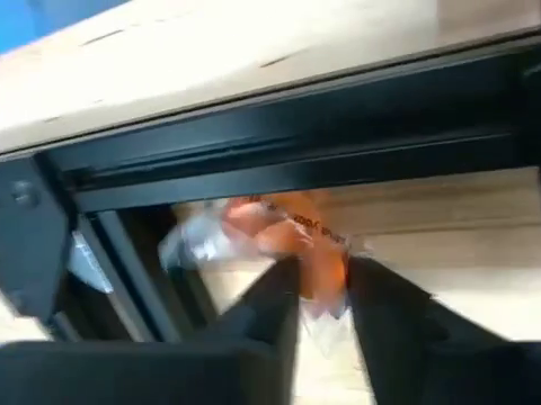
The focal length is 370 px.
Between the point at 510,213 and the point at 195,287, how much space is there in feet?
0.29

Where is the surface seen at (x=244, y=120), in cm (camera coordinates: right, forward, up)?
(-0.5, 6.7, 1.5)

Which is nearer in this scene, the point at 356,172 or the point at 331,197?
the point at 356,172

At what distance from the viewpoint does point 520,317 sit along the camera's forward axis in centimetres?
8.5

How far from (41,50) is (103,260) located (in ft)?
0.19

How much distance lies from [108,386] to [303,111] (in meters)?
0.05

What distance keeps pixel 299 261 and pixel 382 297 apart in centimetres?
2.5

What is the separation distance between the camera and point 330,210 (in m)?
0.09

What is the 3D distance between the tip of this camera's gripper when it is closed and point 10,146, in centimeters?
10.9

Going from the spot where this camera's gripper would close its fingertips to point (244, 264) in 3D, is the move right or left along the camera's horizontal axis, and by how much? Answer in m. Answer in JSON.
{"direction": "left", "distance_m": 0.026}

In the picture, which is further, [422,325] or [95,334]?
[95,334]

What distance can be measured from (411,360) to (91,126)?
0.323 ft

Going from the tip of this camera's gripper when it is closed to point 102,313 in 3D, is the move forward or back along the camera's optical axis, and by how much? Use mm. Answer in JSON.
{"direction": "forward", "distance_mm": 32}

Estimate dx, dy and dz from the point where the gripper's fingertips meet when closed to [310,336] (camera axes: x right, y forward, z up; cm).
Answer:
(-0.5, 1.2, -2.5)

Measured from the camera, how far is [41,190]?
9.3 centimetres

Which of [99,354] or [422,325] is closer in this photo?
[99,354]

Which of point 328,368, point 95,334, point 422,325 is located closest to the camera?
point 422,325

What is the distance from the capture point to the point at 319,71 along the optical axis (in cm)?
7.2

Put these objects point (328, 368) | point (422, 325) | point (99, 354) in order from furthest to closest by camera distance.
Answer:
point (328, 368) → point (422, 325) → point (99, 354)

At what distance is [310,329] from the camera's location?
11.7 centimetres

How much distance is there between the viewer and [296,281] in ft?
0.29

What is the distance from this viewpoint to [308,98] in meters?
0.06

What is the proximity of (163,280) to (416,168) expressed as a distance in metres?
0.08

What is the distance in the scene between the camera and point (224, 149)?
0.243 ft

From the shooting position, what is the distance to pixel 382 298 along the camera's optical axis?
76mm

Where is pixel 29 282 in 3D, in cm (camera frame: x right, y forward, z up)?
(-7.4, 11.8, -2.5)

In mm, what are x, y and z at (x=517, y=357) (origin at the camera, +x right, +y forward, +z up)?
(27, 37, -17)
